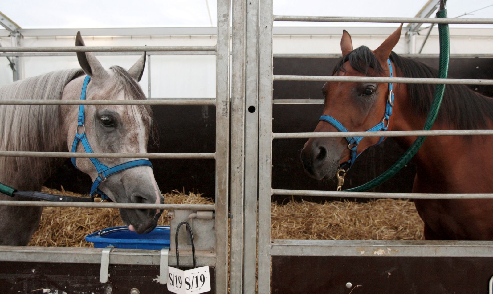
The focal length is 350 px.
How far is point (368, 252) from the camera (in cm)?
120.8
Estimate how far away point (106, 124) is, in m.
1.53
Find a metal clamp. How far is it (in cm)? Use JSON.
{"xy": [105, 264], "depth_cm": 119.1}
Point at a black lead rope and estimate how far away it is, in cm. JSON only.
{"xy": [54, 197], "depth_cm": 147.1}
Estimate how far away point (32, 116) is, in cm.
167.7
